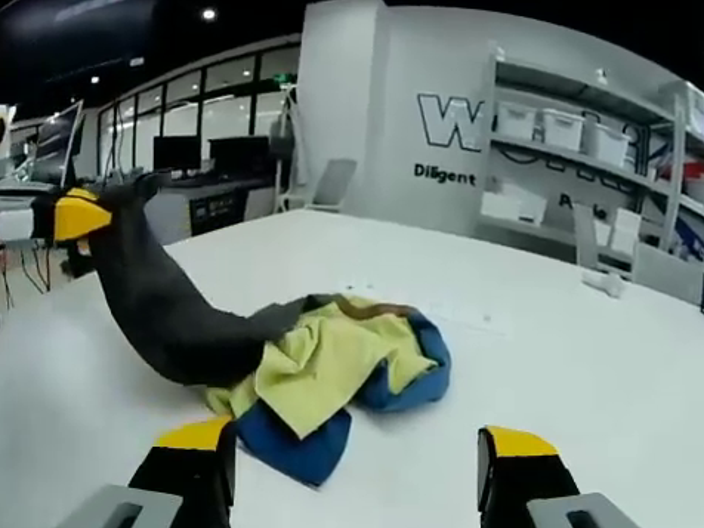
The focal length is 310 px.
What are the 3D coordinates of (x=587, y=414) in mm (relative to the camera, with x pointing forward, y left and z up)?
(246, -267, -162)

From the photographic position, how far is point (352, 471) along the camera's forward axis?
0.653 feet

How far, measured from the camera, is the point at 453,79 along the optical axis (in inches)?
87.66

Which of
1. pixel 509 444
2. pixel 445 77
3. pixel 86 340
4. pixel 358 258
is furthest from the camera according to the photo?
pixel 445 77

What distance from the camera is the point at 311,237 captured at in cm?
82.0

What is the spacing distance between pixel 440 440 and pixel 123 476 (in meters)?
0.264

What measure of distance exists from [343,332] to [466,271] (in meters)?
0.457

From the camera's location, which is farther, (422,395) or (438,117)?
(438,117)

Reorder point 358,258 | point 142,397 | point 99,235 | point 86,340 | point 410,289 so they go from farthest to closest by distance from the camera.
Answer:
point 358,258, point 410,289, point 86,340, point 142,397, point 99,235

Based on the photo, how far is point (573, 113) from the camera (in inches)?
74.49

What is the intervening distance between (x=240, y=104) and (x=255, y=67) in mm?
536

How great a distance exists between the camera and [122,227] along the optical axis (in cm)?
19.0

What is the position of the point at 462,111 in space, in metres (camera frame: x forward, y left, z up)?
(2.289, -0.921, 1.281)

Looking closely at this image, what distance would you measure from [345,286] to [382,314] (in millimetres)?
151

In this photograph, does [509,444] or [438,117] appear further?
[438,117]

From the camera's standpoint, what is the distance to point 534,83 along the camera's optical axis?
1.760m

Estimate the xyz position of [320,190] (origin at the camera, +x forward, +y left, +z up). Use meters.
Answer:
(2.440, 0.249, 0.589)

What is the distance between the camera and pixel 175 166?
249.3 cm

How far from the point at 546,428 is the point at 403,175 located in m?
2.581

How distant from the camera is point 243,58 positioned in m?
3.308

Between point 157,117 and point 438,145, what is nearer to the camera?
point 438,145

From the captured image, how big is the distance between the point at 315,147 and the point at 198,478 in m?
2.734

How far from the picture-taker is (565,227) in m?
2.191
